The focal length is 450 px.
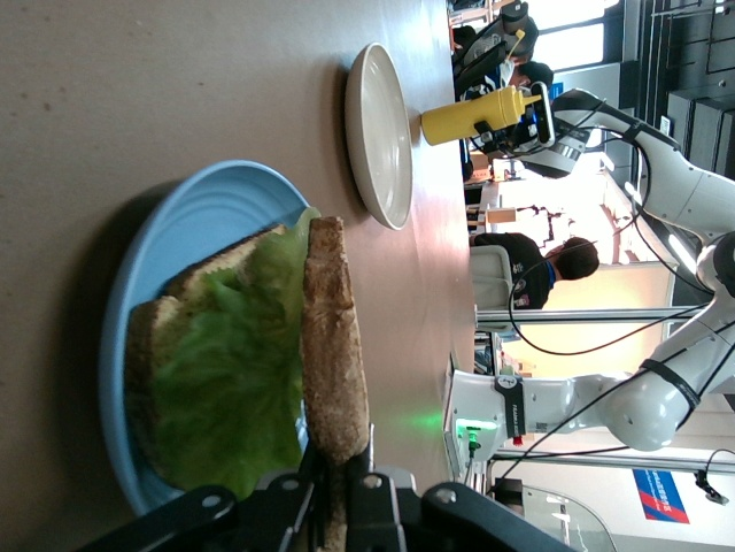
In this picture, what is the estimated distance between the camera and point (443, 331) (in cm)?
95.4

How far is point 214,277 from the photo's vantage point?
0.201 meters

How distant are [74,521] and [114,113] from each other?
159mm

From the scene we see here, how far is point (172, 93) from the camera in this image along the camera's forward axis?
218mm

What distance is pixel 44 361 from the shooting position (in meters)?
0.152

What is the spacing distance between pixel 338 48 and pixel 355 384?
406 millimetres

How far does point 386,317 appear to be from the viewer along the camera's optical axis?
0.545m

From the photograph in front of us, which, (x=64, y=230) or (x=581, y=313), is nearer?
(x=64, y=230)

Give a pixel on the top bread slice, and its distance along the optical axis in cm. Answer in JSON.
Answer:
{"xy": [332, 345], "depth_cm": 12.0}

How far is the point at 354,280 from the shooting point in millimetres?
444

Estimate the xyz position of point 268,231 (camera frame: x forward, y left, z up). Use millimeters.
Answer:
(263, 61, 29)

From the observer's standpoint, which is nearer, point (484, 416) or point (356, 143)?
point (356, 143)

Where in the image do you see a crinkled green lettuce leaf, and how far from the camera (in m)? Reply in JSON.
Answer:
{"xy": [225, 391], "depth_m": 0.185}

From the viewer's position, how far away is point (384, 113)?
55.1 centimetres

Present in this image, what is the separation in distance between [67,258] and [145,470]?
0.087 meters

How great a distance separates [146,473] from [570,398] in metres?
0.855

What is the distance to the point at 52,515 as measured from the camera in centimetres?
15.2

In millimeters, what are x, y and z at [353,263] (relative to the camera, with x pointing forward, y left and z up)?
(442, 18, 17)

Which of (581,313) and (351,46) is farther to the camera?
(581,313)
